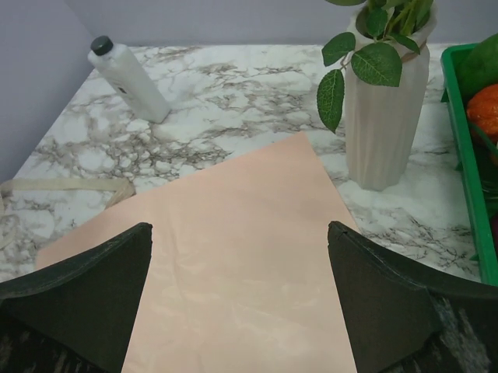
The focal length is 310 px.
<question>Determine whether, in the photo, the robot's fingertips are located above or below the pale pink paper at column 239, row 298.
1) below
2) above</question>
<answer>2) above</answer>
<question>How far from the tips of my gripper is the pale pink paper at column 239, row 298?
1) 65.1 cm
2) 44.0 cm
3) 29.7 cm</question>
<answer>3) 29.7 cm</answer>
